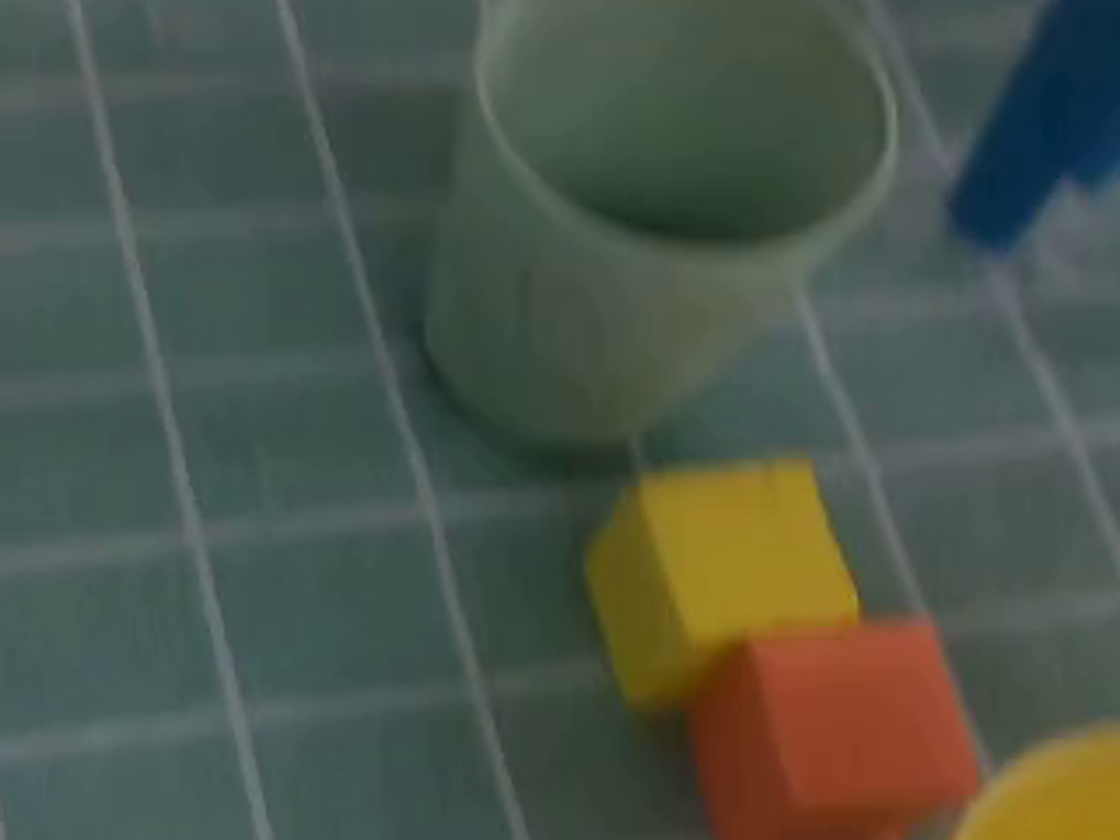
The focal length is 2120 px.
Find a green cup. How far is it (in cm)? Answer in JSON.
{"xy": [680, 113], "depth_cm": 43.3}
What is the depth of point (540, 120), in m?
0.426
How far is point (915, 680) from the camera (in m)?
0.396
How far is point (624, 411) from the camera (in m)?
0.441
